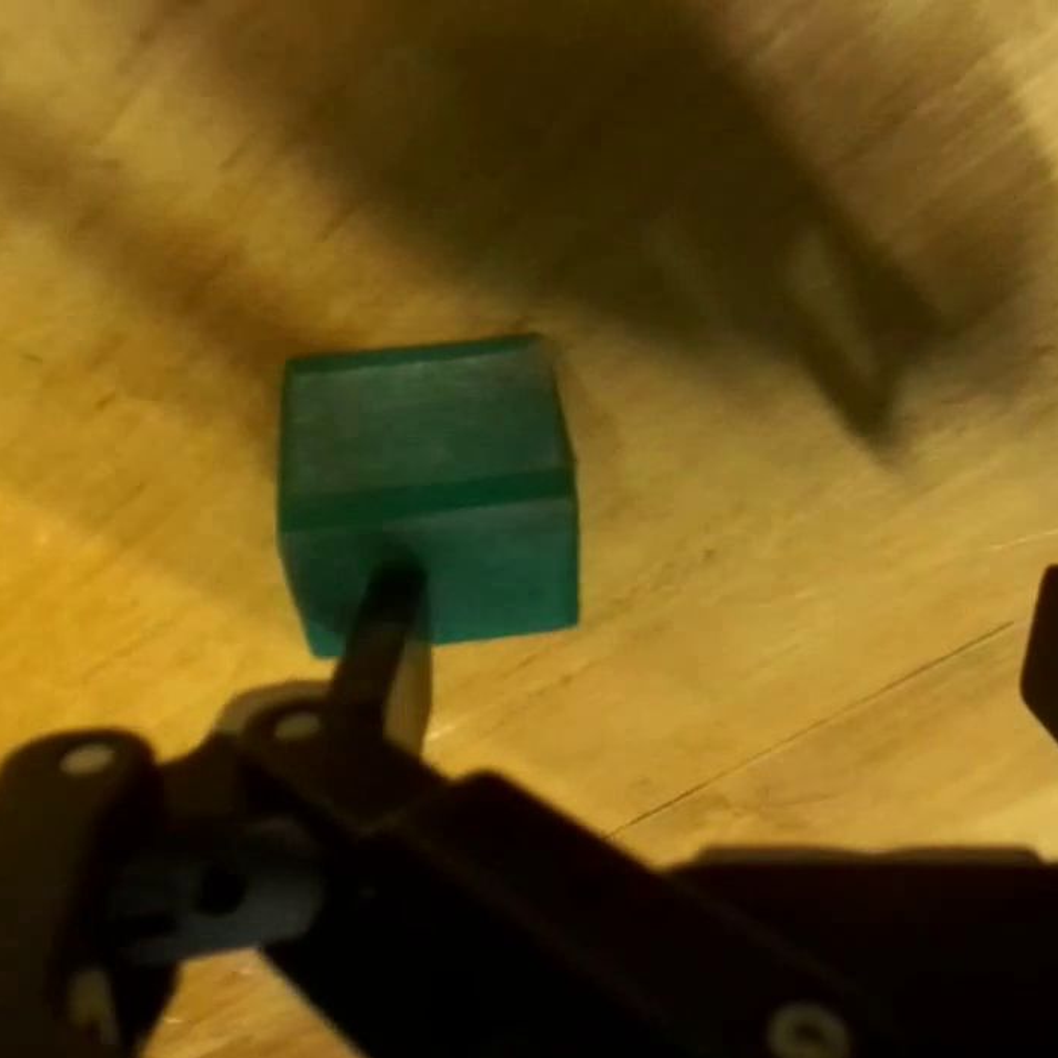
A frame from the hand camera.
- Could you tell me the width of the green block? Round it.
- 4 centimeters
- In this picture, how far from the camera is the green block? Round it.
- 15 centimeters
